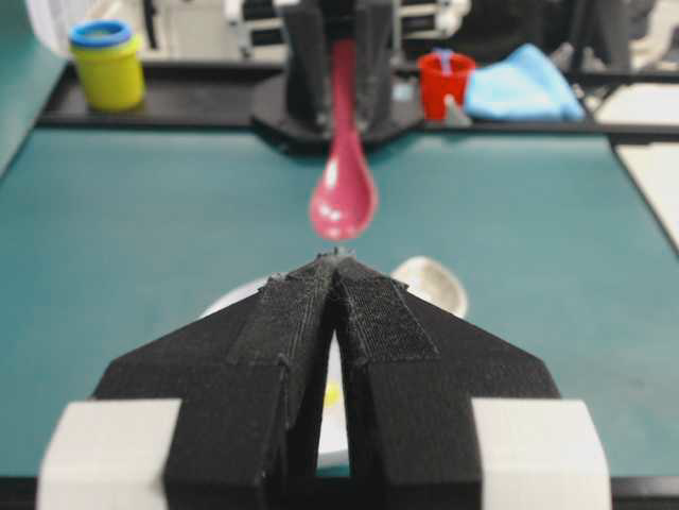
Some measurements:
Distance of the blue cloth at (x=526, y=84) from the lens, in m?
0.847 m
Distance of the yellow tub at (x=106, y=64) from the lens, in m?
0.772 m
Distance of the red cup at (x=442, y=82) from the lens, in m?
0.797 m
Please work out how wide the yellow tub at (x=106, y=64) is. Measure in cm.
7.3 cm
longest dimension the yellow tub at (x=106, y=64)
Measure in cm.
10.8 cm
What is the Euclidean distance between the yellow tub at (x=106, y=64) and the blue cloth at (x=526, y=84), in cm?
50.9 cm
